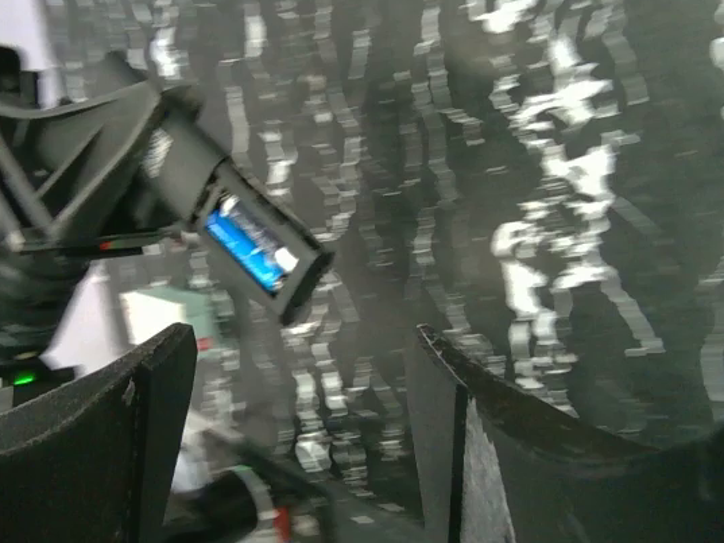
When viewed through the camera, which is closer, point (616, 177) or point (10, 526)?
point (10, 526)

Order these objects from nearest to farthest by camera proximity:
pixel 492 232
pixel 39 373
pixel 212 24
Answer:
pixel 492 232 → pixel 39 373 → pixel 212 24

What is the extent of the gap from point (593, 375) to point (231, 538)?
14.16 inches

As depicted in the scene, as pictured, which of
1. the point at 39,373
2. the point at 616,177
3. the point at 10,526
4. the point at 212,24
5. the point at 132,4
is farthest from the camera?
the point at 132,4

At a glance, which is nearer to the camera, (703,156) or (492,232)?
(703,156)

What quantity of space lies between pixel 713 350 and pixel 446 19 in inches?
7.82

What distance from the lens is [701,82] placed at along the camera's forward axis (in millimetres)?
233

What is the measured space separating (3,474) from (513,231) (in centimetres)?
27.6

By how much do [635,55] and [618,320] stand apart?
11.7 centimetres

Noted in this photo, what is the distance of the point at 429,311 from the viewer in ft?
1.175

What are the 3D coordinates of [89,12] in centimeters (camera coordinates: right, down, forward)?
(-26.9, -25.6, 55.7)

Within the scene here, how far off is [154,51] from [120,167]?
296mm

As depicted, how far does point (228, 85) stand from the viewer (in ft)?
1.429

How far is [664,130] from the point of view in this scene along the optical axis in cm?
24.6

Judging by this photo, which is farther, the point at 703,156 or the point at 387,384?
the point at 387,384

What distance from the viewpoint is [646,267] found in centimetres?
26.6

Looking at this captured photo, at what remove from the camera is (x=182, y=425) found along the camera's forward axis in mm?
135

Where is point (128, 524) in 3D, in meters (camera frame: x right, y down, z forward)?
(-0.040, 0.043, 0.097)

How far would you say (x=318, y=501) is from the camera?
499 millimetres

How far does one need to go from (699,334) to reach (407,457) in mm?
211

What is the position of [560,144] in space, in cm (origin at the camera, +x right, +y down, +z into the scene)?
(9.2, -5.9, 27.7)

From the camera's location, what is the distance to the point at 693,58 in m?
0.233

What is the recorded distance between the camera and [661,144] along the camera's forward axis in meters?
0.249
